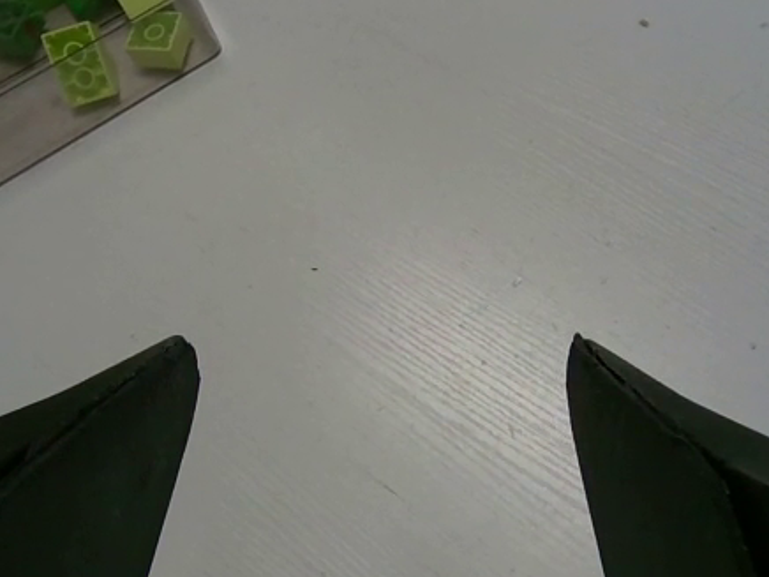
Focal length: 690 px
Looking at the green brick near (85, 69), how wide is it? I need it in centimeters. 3.2 cm
